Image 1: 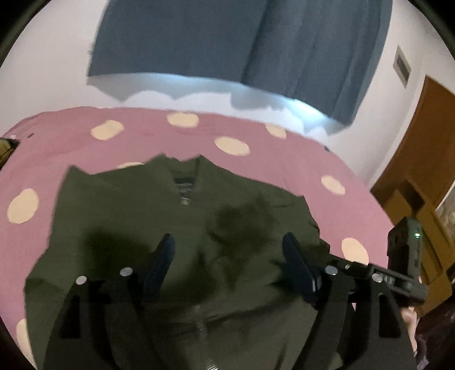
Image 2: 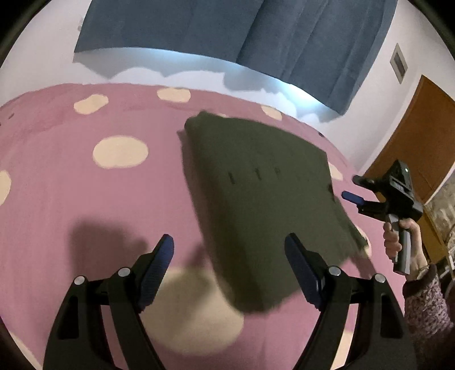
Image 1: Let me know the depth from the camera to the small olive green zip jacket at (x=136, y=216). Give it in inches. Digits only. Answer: 9.7
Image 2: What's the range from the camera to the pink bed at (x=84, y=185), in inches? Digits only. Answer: 7.2
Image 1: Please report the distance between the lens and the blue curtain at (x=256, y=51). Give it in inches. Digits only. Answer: 21.6
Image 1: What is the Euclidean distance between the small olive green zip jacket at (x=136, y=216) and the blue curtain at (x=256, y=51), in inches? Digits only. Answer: 29.1
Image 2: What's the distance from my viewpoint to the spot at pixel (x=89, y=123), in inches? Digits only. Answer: 10.2
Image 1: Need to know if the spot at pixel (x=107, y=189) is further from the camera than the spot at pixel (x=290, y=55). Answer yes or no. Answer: No
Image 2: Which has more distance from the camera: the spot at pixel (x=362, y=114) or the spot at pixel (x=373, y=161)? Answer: spot at pixel (x=373, y=161)
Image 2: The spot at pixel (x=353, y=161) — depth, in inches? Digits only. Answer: 60.0
